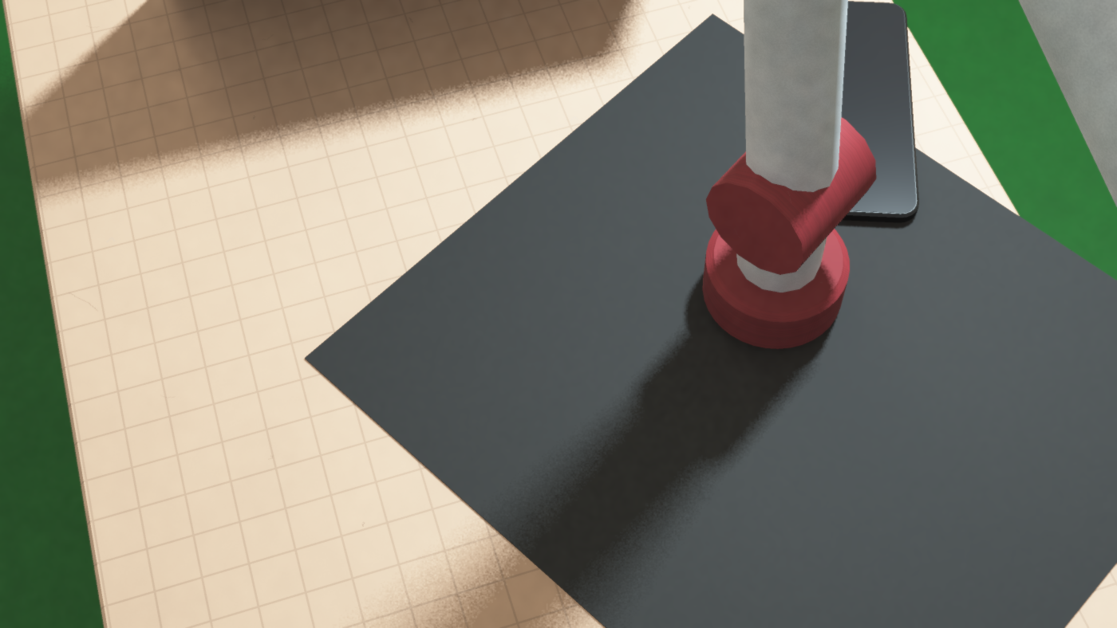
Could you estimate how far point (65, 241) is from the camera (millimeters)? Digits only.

835

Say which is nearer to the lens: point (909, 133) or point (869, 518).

point (869, 518)

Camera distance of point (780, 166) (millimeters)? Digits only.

682

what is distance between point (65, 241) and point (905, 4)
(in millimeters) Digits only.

1487

